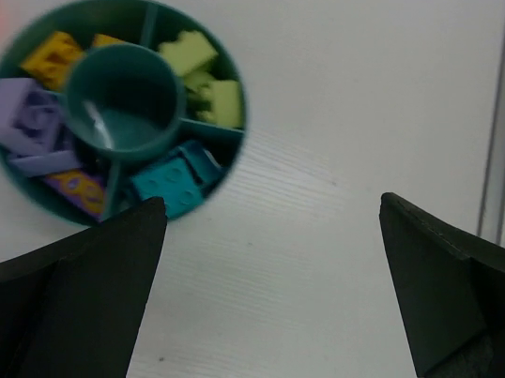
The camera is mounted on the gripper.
For the fingers to line up with the purple brick at <23, 114>, the hand should shift 13.4 cm left.
The distance between the camera and the purple brick at <23, 114> comes out to 19.5 cm.
